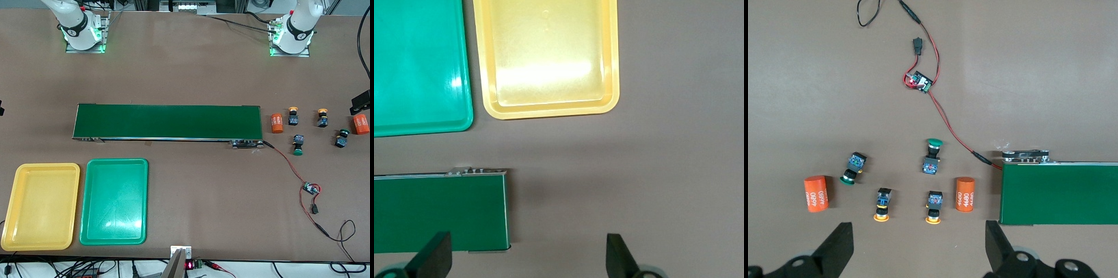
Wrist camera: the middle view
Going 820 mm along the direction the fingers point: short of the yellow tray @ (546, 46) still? No.
